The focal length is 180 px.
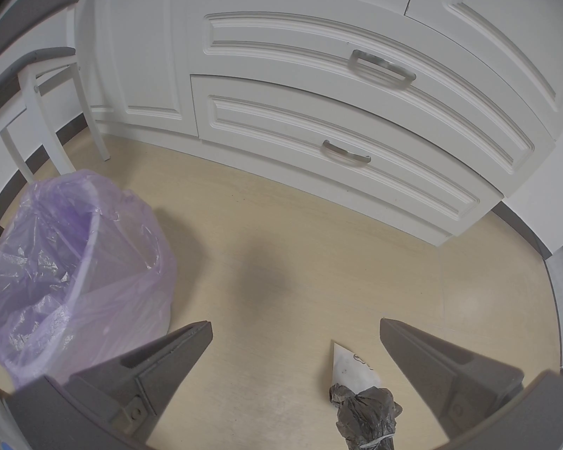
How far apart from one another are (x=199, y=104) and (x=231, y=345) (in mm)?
542

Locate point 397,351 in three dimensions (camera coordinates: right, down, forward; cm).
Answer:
(5.6, 6.2, 6.7)

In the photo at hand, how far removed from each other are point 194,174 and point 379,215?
0.55 meters

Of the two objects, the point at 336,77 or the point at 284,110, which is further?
the point at 284,110

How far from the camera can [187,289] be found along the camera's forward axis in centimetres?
32.8

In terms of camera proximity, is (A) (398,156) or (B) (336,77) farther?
(A) (398,156)

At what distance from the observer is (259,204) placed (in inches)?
18.56

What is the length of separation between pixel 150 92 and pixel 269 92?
0.38 m

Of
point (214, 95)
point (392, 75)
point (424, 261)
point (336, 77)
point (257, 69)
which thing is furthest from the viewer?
point (424, 261)

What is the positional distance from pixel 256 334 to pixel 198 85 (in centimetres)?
55.4

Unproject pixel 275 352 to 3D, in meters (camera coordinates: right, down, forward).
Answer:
(-0.013, 0.225, 0.280)

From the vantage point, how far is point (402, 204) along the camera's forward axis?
40.3 cm

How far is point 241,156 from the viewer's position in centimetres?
49.5

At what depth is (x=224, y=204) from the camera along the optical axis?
460mm

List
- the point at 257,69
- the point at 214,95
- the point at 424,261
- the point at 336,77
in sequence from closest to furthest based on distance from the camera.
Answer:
the point at 336,77
the point at 257,69
the point at 214,95
the point at 424,261

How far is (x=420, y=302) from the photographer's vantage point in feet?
1.17

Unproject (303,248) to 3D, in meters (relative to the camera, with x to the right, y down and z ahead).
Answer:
(0.050, 0.053, 0.412)

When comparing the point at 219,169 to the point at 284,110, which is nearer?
the point at 284,110

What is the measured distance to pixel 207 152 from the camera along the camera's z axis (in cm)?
52.7

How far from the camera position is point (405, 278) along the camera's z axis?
0.39 metres

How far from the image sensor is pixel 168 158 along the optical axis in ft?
1.79

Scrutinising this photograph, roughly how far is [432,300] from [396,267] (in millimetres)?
140

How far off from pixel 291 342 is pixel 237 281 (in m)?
0.16
